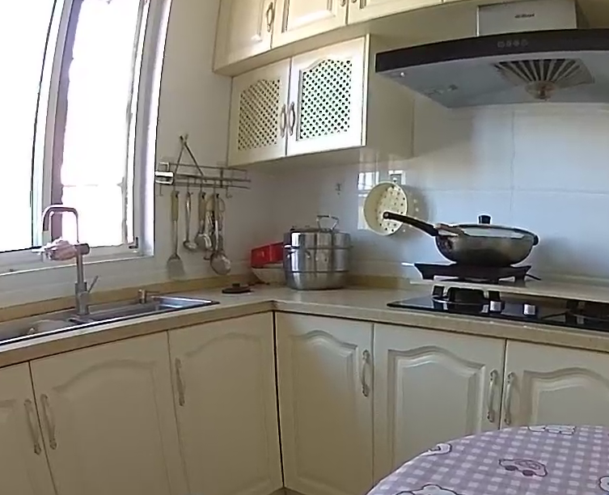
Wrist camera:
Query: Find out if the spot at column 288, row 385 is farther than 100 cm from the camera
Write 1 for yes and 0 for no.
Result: 1
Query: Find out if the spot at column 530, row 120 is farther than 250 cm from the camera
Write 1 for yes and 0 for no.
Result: 0
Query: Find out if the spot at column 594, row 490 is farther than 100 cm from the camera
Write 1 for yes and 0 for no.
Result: 0
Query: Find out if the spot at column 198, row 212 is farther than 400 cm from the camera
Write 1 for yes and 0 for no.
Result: 0
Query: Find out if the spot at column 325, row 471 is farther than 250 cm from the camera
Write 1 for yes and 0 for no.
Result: 0
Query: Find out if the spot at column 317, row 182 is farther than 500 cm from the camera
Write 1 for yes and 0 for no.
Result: 0
